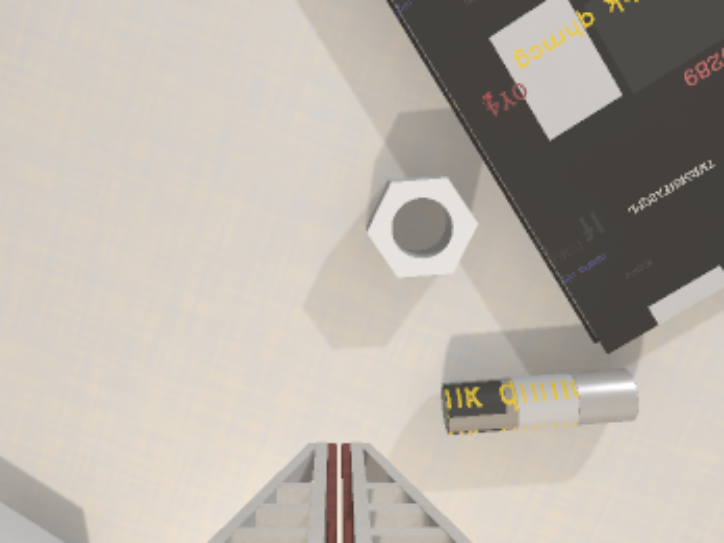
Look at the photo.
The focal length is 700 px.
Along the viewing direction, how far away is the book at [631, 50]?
228 millimeters

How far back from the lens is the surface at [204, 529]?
271 millimeters

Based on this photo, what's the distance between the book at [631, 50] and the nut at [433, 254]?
91 millimeters

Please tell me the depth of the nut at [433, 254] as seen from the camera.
237 millimeters

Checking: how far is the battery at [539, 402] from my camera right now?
245 millimeters

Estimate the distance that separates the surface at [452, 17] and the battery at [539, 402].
132 millimeters

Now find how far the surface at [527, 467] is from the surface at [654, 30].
159 millimeters

